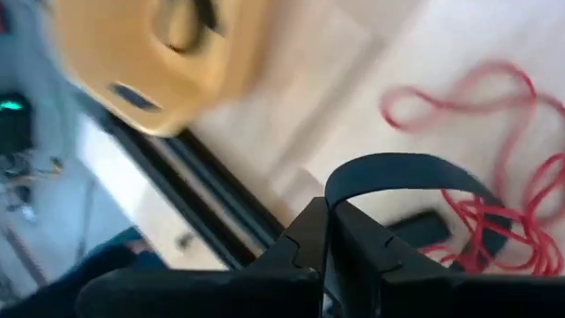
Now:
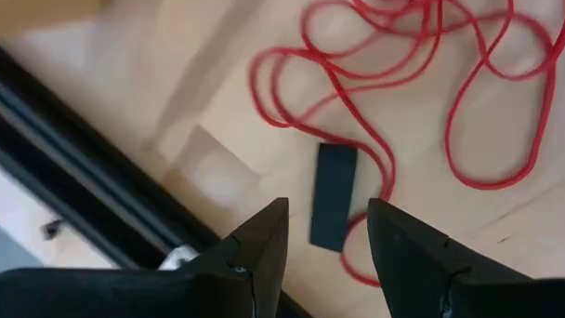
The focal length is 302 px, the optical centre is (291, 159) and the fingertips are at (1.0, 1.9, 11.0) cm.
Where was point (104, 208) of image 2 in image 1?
[229, 228]
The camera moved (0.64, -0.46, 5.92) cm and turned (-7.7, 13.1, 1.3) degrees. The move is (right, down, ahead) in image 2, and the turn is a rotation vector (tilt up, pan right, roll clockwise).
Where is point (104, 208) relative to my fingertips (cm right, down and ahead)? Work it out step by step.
In image 1: (229, 228)
Lens distortion: small
Corrected for the turn = (229, 228) rotated by (7.7, -13.1, -1.3) degrees = (156, 192)
Parallax in x = 156 − 104 = 52 px
Pixels from centre = 156 − 291 = -135 px
Depth = (focal length × move right − pixels from centre × move ahead) ÷ parallax = (302 × 0.64 − (-135) × 5.92) ÷ 52 = (193.28 − (-799.2)) ÷ 52 = 992.48 ÷ 52 = 19.1 cm
Right of the camera ≈ -12.0 cm
Down from the camera ≈ 3.2 cm
From the fingertips = (right, down, depth) − fingertips = (-12.0, 3.2, 19.1) − (1.0, 1.9, 11.0) = (-13.0, 1.3, 8.1) cm
Between the fingers? no
